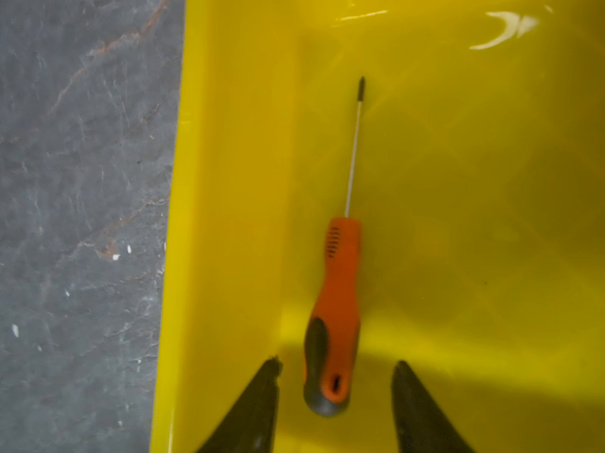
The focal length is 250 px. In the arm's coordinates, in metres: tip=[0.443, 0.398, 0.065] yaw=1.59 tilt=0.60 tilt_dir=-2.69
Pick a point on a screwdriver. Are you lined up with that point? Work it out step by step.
Screwdriver: at (332, 329)
Spot straight below the gripper: (338, 364)
Gap right in the picture ≈ -0.004 m
Gap up in the picture ≈ 0.011 m
Picture right, in the arm's axes = (cos(yaw), sin(yaw)) = (cos(1.59), sin(1.59)) = (-0.019, 1.000)
Picture up, in the arm's axes = (-sin(yaw), cos(yaw)) = (-1.000, -0.019)
Move = gap right × picture right + gap up × picture up = -0.004 × (-0.019, 1.000) + 0.011 × (-1.000, -0.019) = (-0.011, -0.004) m
Target = tip + move = (0.443, 0.398) + (-0.011, -0.004) = (0.432, 0.394) m
Length of the move = √((-0.011)² + (-0.004)²) = 0.012 m
Lined up (within 0.02 m)? 0.012 < 0.02, so yes
